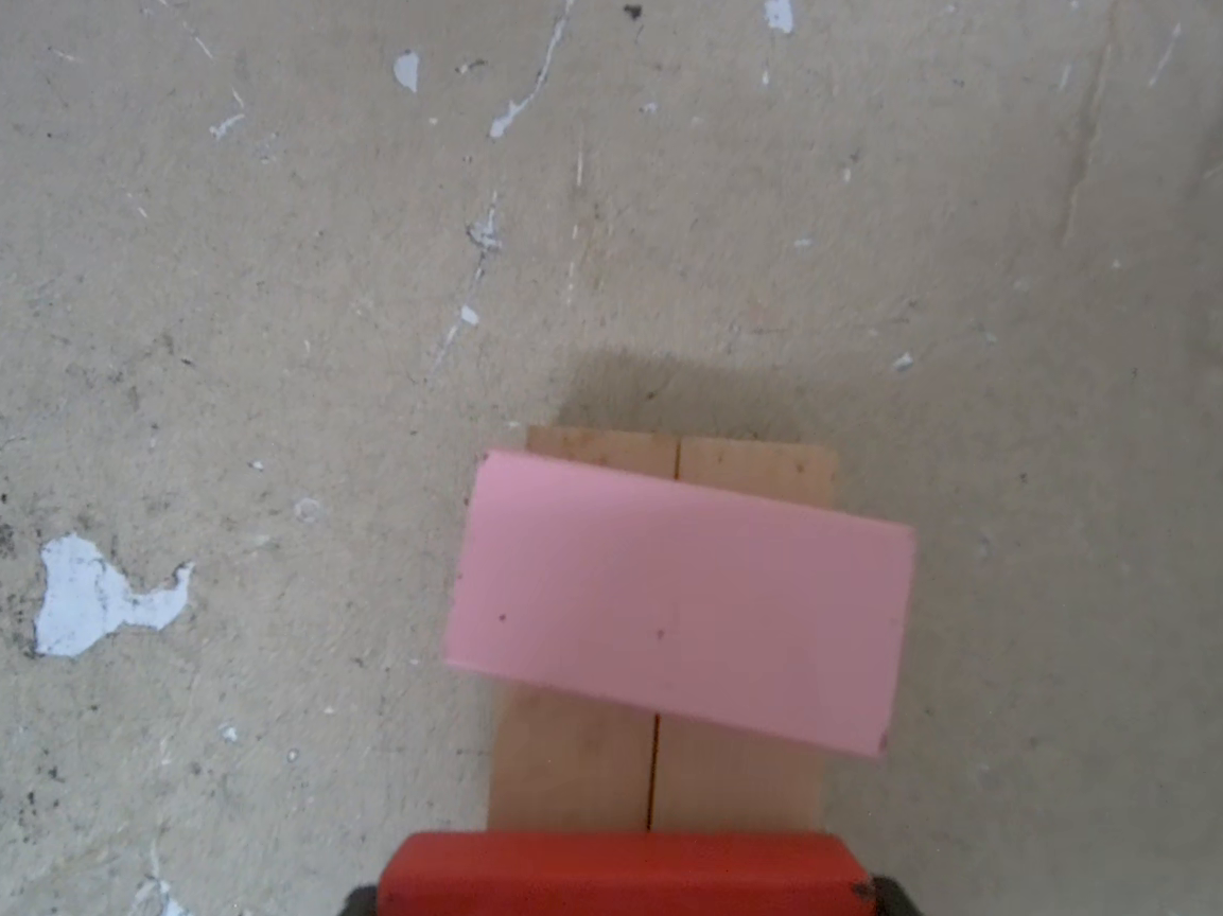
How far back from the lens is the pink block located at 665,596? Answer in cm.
The depth of the pink block located at 665,596 is 9.7 centimeters.
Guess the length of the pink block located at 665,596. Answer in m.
The longest measurement of the pink block located at 665,596 is around 0.060 meters.
